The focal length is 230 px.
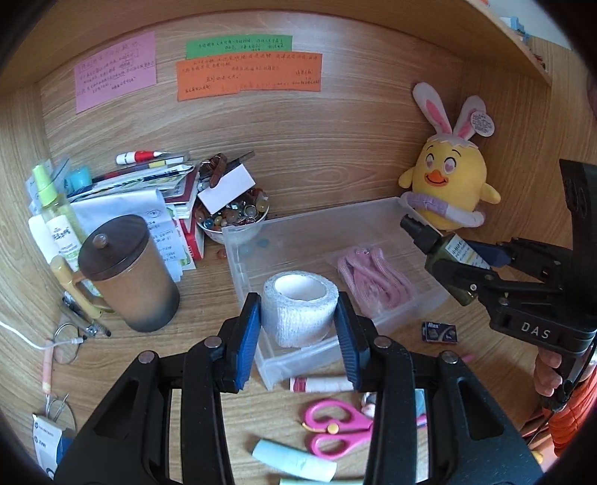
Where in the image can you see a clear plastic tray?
[246,269]

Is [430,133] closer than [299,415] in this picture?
No

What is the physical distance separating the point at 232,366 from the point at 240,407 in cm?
15.7

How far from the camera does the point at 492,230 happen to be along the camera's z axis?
0.336 meters

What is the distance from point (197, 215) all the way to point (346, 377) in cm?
26.6

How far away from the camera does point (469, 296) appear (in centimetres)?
12.8

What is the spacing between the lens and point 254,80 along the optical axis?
0.852ft

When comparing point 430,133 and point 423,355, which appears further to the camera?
point 430,133

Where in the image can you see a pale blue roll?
[294, 460]

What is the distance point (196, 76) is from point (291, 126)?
16.4 centimetres

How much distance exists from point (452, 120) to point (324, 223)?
39.1 cm

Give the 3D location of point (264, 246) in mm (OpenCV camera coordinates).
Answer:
(-43, 7, 285)

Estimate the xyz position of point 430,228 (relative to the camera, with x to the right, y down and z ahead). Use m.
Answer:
(0.110, -0.010, 0.168)

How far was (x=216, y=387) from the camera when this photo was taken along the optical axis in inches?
2.33

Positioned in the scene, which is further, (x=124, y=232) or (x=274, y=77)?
(x=274, y=77)

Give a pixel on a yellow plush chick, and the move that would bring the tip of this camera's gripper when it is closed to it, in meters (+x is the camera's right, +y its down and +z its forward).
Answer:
(449, 183), offset (0.250, -0.130, 0.181)

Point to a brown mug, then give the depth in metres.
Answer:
(131, 275), 0.167 metres

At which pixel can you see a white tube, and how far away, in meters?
(322, 384), 0.183 meters

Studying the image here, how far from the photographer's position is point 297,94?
0.290 meters

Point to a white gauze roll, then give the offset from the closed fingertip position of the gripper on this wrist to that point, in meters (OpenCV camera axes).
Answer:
[296, 308], offset (-0.001, -0.006, -0.035)

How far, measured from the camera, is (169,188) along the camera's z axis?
20.1cm

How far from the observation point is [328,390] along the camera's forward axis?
18.0 centimetres

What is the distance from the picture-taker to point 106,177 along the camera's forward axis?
22.0 cm
